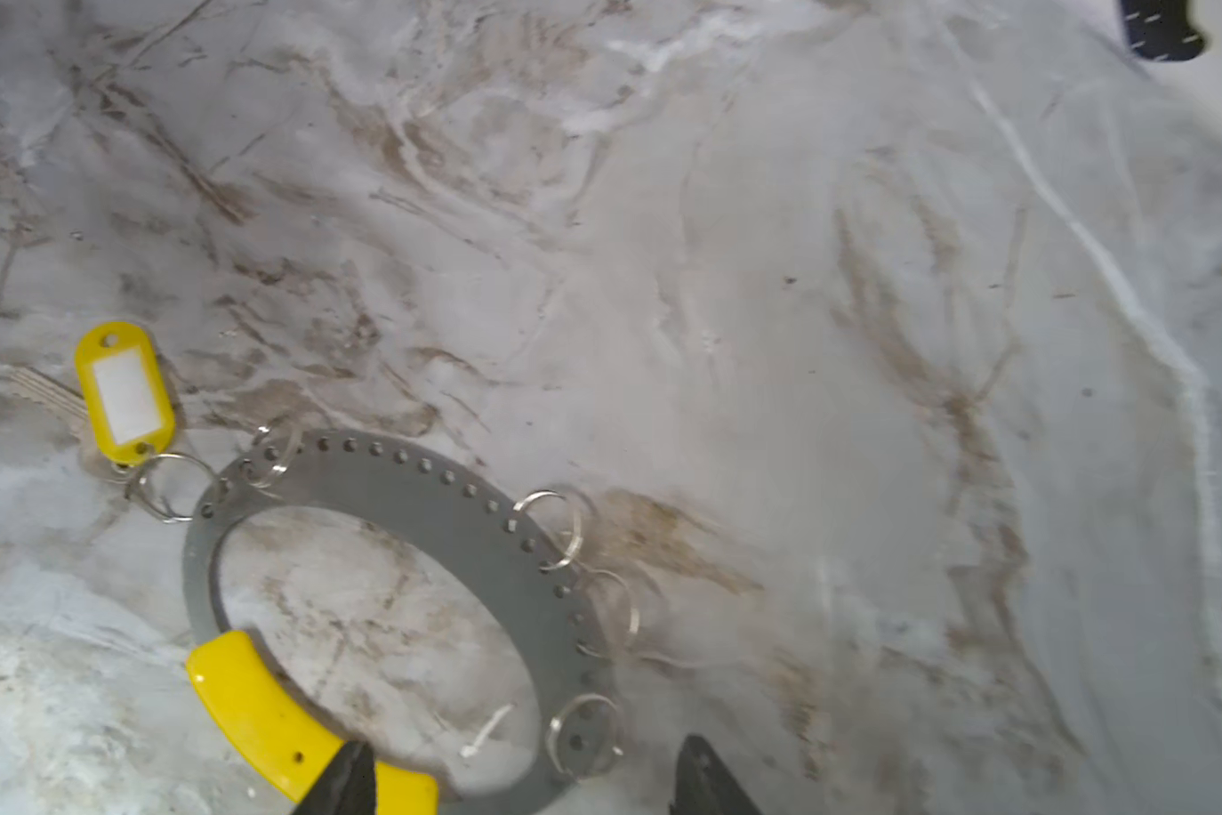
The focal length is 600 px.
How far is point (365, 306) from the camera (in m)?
0.209
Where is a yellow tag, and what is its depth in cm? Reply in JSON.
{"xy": [125, 395], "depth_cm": 19.0}
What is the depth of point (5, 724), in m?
0.163
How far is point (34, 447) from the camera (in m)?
0.185
